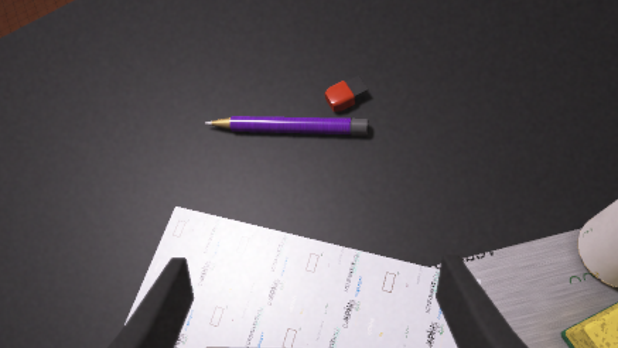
Input: Q: lateral offset of the plug from the end effector's fingertips. (in cm) Digits only. Count right as positive.
Output: +3
Input: What 3D move, in the hand's own frame, puts the fingertips on point (113,33) in cm? Digits only. Use signs: + is right and up and forward.
Output: [-21, +3, +38]
Input: What is the remaining forward travel for the fingers to reach the marker at (293,125) in cm? Digits only.
Output: 25
Input: Please estimate how far the plug lies ahead of the gripper tips along its pointing axis. (in cm) Digits only.
Output: 26
